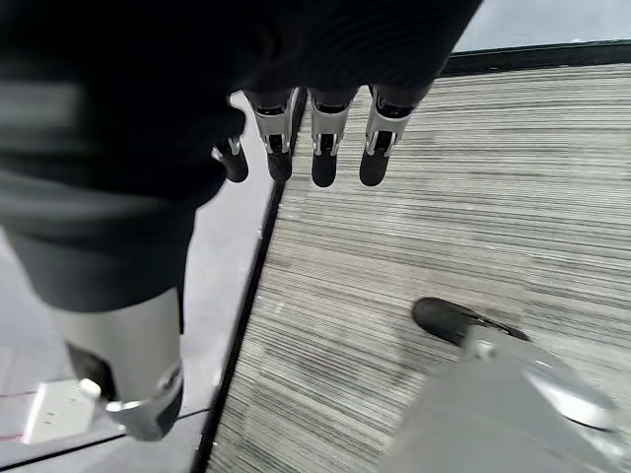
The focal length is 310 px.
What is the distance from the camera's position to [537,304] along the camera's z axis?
52.6 centimetres

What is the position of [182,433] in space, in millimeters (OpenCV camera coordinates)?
(-255, 394, 670)

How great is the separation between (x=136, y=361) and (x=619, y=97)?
2.715 feet

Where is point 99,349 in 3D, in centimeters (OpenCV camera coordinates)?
(-4.3, 2.1, 6.6)

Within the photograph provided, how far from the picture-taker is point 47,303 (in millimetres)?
62

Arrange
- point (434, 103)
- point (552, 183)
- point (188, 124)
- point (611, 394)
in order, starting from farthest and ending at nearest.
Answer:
point (434, 103) → point (552, 183) → point (611, 394) → point (188, 124)

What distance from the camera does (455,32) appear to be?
2.71 inches

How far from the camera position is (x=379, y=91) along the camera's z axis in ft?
0.337

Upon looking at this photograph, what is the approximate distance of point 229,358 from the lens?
753 mm

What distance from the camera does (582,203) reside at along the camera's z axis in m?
0.535

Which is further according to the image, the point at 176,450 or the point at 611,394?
the point at 176,450

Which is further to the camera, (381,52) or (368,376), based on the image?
(368,376)

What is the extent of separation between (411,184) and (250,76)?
0.669m

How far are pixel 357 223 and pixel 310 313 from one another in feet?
0.762

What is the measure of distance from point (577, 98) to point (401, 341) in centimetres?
56.2

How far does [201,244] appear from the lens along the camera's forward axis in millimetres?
627

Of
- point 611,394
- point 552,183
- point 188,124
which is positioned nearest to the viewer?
point 188,124

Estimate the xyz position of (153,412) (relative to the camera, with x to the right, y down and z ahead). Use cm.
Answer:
(-3.9, 4.2, 8.1)

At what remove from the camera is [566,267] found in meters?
0.522

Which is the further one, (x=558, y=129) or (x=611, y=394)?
(x=558, y=129)

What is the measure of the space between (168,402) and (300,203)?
72.0 centimetres

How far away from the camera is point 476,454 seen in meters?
0.175

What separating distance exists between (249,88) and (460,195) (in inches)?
25.65
